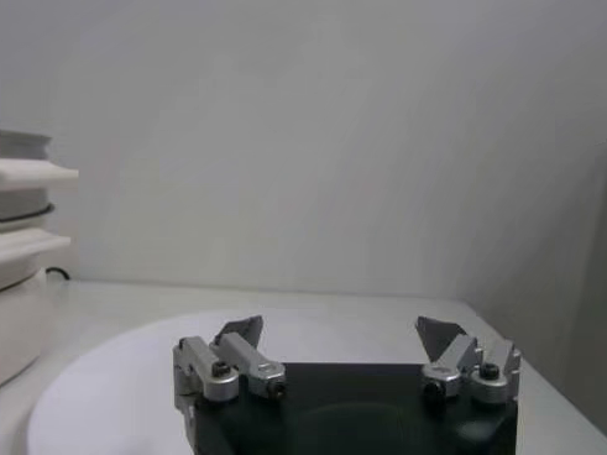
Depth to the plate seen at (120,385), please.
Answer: 13 inches
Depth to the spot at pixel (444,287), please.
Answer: 25 inches
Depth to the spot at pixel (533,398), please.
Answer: 14 inches
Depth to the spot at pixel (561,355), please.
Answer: 26 inches
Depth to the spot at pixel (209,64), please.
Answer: 23 inches
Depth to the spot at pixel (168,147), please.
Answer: 24 inches
